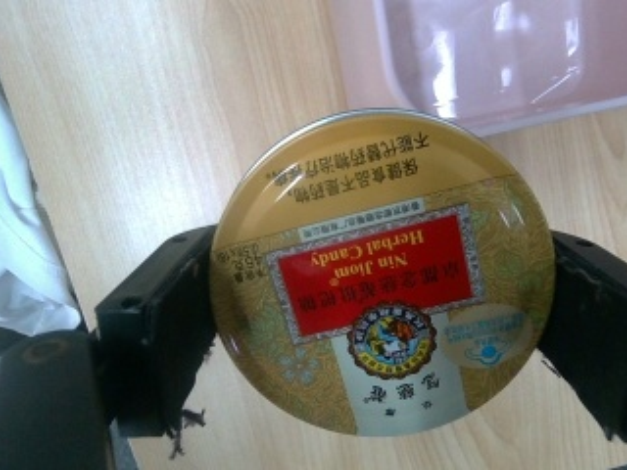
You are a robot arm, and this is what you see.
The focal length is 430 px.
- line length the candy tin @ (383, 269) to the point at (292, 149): 1 inch.
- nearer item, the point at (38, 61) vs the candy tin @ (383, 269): The candy tin @ (383, 269).
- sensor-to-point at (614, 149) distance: 10 inches.
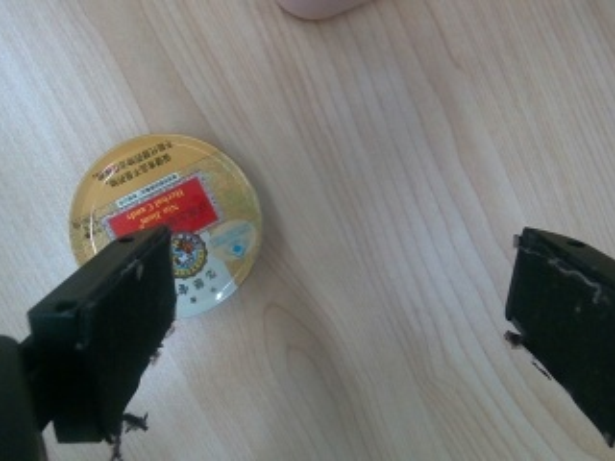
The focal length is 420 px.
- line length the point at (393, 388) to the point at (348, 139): 5 inches.
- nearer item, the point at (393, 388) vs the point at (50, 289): The point at (50, 289).
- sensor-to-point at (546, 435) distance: 9 inches.
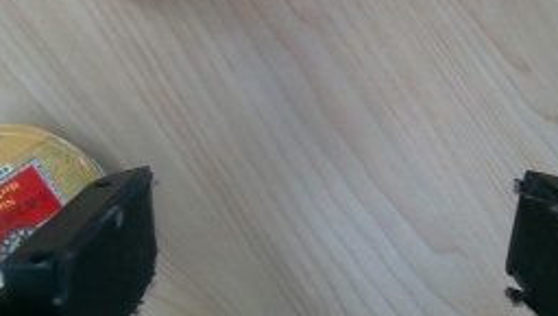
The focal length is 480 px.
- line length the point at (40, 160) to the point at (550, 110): 10 inches.
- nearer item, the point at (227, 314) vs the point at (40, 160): The point at (40, 160).
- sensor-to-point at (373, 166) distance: 9 inches.
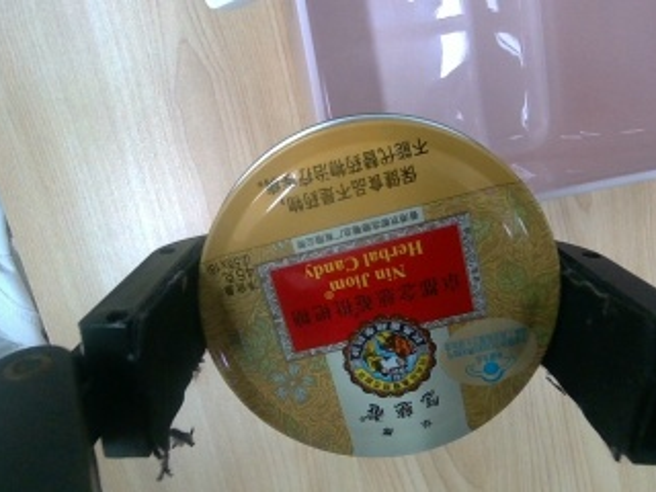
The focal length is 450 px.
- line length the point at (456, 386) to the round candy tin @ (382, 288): 1 inch.
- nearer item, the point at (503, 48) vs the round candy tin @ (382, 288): The round candy tin @ (382, 288).
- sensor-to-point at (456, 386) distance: 3 inches.
